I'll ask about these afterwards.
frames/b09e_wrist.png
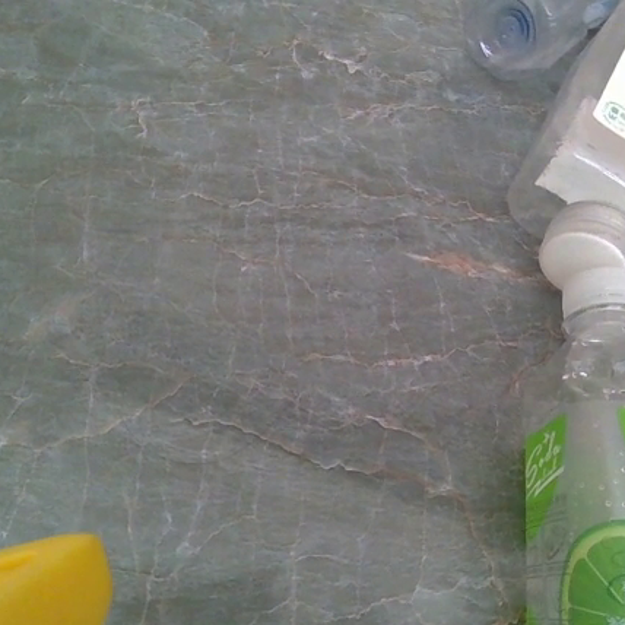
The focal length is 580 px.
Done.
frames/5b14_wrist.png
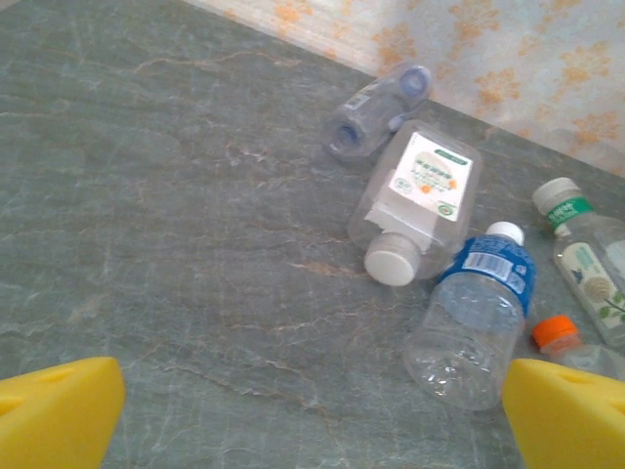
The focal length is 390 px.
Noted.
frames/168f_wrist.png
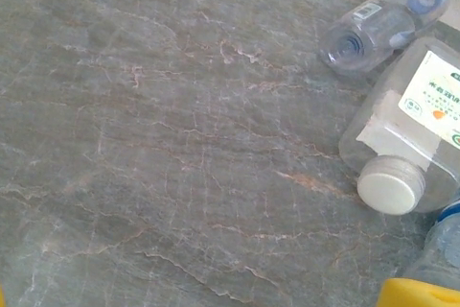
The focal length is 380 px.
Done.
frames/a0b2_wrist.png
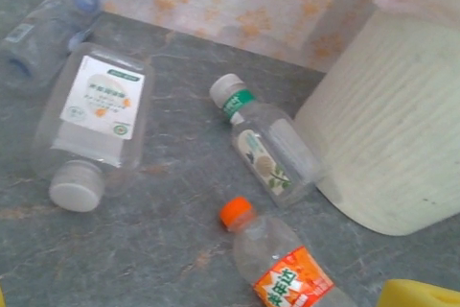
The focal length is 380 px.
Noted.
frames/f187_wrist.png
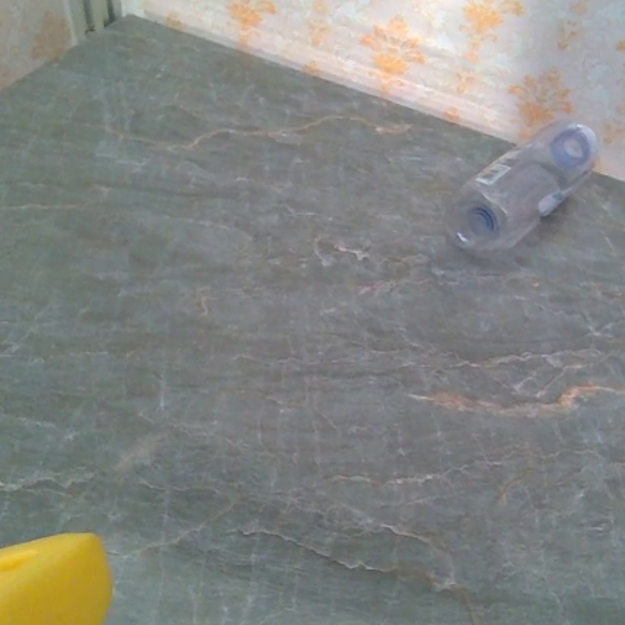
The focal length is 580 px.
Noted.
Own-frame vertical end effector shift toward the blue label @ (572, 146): up
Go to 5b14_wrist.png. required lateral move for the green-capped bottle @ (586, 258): right
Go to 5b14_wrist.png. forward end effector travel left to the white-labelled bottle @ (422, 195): 224 millimetres
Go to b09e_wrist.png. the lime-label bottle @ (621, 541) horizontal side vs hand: right
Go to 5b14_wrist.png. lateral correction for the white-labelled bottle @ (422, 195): right
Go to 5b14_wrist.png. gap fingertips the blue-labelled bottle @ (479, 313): 191 millimetres
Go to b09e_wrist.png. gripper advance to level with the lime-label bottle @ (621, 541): 58 millimetres
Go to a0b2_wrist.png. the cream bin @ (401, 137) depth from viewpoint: 363 millimetres
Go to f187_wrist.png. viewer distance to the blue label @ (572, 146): 448 millimetres
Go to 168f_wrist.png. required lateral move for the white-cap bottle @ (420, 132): right
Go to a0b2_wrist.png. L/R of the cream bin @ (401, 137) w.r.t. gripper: right
